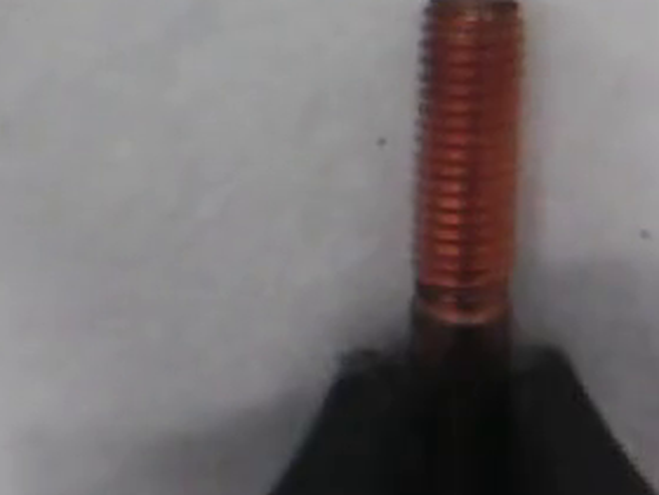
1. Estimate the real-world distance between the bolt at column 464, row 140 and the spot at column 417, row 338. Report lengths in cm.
About 2cm.
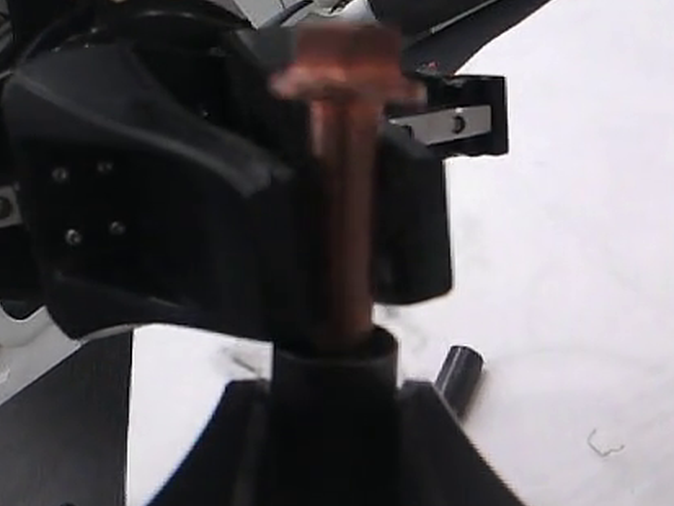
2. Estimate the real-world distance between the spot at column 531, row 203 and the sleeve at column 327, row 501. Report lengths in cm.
About 40cm.
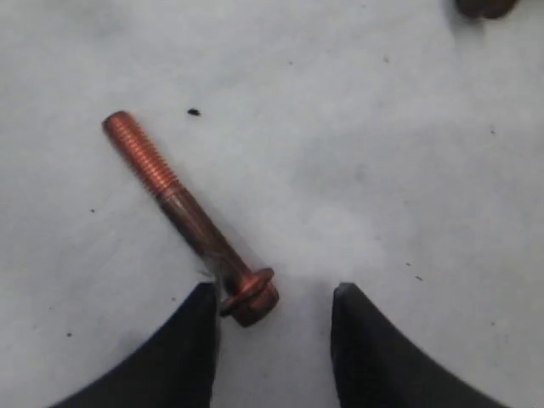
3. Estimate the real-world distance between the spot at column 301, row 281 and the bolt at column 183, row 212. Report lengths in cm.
About 5cm.
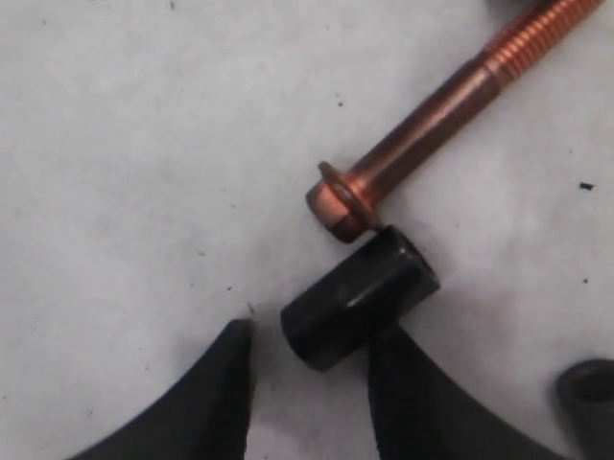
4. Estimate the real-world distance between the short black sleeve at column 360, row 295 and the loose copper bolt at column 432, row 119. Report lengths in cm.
About 4cm.
